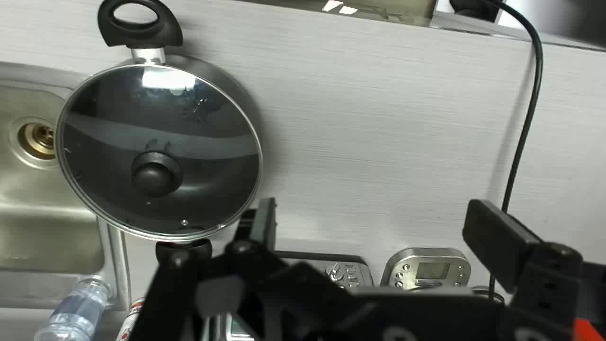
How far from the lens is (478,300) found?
95mm

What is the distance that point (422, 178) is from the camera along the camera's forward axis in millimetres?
590

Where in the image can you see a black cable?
[529, 115]

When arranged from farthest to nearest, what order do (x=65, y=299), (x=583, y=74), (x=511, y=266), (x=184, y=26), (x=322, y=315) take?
(x=65, y=299), (x=583, y=74), (x=184, y=26), (x=511, y=266), (x=322, y=315)

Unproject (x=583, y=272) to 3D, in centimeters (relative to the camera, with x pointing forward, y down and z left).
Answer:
(11.2, 3.2, -9.1)

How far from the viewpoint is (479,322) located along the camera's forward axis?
3.42 inches

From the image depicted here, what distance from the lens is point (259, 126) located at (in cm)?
44.8

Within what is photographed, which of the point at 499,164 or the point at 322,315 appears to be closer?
the point at 322,315

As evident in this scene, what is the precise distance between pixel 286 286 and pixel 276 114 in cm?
44.8

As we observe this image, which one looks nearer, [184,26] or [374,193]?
[184,26]

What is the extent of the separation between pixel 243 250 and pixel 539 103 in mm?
579

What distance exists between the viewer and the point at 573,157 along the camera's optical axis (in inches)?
22.85

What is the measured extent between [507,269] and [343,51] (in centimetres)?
40.5

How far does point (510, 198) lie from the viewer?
611mm

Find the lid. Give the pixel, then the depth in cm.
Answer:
[156, 128], 40.1 cm

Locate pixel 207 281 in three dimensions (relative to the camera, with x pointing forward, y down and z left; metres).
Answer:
(0.107, 0.034, 0.030)

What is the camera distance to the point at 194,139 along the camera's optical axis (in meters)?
0.412

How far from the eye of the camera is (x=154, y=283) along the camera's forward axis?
0.318 feet

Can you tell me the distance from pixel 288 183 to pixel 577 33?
0.585m
